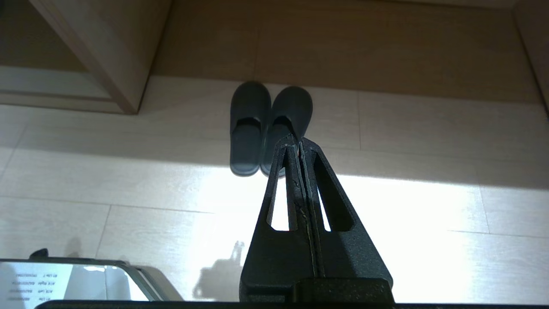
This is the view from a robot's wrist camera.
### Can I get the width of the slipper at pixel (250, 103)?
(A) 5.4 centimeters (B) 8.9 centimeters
B

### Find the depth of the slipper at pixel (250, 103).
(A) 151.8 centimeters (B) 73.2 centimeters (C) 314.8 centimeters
B

